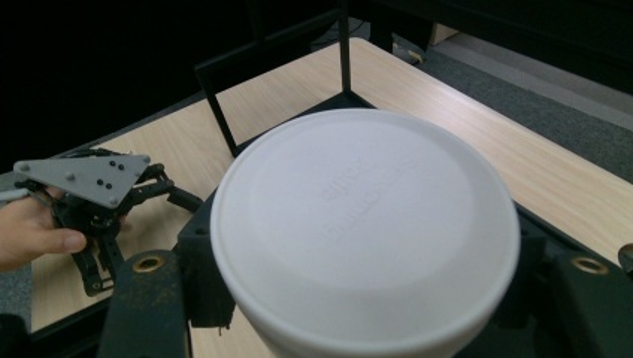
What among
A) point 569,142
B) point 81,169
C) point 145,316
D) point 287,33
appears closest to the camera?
point 145,316

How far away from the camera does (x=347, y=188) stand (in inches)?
3.06

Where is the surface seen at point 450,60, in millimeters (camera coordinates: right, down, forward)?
(725, -640, 1747)

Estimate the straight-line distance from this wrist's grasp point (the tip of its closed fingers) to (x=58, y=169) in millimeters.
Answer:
243

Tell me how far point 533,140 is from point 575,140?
3.841ft

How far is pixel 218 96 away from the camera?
0.544 meters

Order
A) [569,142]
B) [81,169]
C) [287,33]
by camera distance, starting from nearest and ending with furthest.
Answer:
[81,169], [287,33], [569,142]

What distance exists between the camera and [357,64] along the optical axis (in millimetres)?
562

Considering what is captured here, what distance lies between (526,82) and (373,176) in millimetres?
1842

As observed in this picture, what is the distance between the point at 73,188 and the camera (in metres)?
0.246

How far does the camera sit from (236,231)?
0.071 metres

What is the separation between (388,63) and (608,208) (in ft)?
1.192

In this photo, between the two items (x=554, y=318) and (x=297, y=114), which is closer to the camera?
(x=554, y=318)

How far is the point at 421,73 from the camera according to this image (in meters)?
0.523

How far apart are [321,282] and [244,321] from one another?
0.265m

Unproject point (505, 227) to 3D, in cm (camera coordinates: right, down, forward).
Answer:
(4.0, 1.0, 6.9)

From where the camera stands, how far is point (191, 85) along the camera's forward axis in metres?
1.410

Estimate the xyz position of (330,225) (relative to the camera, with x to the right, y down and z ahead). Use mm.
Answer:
(3, 10, 71)

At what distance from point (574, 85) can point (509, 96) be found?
11.87 inches

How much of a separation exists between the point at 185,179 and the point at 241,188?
0.382 metres

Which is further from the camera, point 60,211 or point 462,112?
point 462,112

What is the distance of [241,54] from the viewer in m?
0.376

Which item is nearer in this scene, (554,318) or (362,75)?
(554,318)

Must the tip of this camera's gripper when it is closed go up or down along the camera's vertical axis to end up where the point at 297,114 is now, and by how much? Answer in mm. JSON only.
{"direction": "up", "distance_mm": 102}

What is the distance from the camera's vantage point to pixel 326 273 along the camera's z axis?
0.064m

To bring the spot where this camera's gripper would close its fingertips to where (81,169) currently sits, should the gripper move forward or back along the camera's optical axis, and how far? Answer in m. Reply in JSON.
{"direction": "forward", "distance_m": 0.142}

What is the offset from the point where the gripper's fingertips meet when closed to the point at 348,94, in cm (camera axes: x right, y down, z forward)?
(4.0, -13.3, 37.5)
